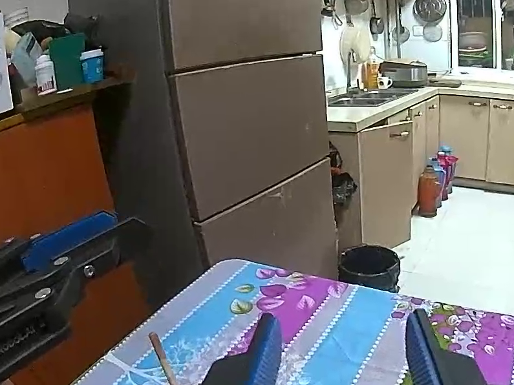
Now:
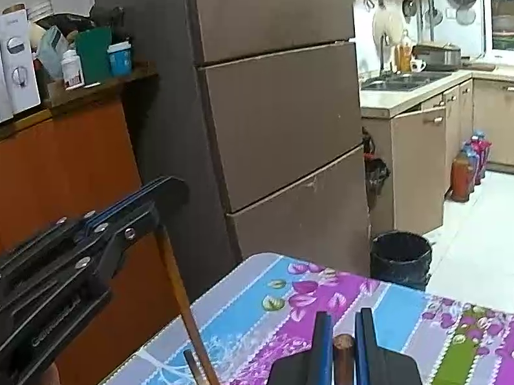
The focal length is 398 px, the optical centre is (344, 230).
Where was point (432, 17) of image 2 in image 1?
[399, 35]
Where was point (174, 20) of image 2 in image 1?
[147, 29]
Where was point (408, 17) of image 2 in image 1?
[376, 35]
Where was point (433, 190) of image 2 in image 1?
[400, 205]
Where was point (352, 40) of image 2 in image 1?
[320, 53]
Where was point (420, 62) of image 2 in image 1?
[387, 79]
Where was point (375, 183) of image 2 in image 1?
[342, 197]
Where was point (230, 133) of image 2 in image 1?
[199, 141]
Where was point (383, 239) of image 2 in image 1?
[351, 253]
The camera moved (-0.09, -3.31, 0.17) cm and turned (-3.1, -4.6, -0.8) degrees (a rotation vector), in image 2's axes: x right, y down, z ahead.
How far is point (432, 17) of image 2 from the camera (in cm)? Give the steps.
Same point in image 1: (399, 35)
Lens distortion: too large to triangulate
Depth by eye ≈ 297.4 cm
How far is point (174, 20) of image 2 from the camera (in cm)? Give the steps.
Same point in image 1: (147, 29)
Lens distortion: too large to triangulate
Depth by eye ≈ 74.5 cm
